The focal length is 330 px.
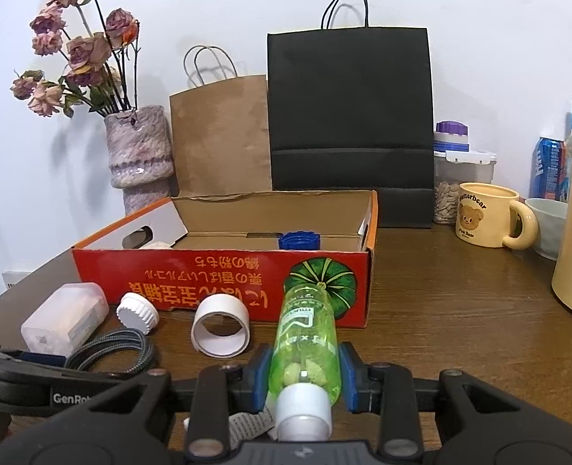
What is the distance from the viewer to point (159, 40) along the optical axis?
592 mm

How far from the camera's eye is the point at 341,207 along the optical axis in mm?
460

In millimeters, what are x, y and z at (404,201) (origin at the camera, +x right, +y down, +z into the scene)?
(184, -52, 492)

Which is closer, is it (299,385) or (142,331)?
(299,385)

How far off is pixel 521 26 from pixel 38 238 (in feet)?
4.513

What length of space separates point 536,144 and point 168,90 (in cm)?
76.0

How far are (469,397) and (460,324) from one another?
8.26 inches

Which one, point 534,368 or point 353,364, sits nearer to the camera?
point 353,364

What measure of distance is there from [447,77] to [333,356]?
23.33 inches

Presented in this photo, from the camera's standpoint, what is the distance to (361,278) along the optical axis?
0.246m

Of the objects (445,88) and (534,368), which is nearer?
(534,368)

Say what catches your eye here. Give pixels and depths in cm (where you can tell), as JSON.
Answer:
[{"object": "cream mug", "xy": [488, 220], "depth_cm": 39.4}, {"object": "brown paper bag", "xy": [222, 137], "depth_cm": 57.1}, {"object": "green transparent bottle", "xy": [307, 329]}, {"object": "black paper bag", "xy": [351, 123], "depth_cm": 47.7}]

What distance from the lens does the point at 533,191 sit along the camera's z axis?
0.523m

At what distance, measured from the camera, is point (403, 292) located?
31.5 centimetres

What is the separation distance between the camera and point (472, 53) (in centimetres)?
48.6

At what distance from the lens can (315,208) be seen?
471mm

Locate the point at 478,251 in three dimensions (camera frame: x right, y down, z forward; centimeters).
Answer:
(26.1, 2.0, 39.5)

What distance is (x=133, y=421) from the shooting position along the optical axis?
5.7 cm
